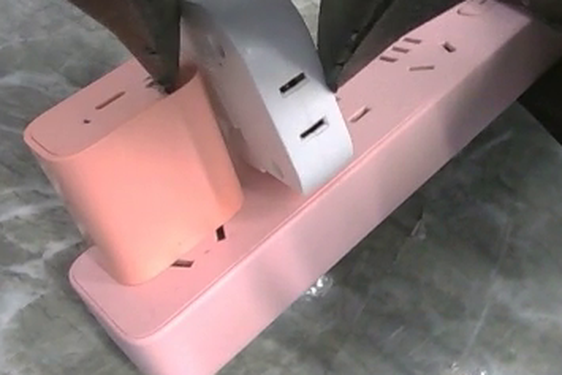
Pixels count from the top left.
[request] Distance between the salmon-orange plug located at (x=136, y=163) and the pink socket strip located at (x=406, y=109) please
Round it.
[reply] around 3 inches
